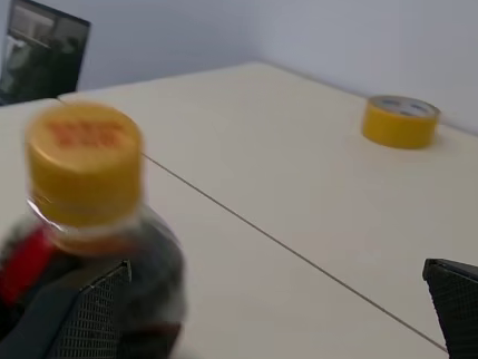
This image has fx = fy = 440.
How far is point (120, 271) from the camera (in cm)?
9.8
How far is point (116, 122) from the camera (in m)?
0.13
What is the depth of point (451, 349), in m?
0.09
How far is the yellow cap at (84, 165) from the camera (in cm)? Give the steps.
Physical span ≈ 3.0 cm
Opposite edges: (28, 165), (140, 165)
Apparent span = 140 - 28 = 112 px
Distance from the camera = focal length × physical span / apparent span = 440 × 3.0 / 112 = 11.8 cm
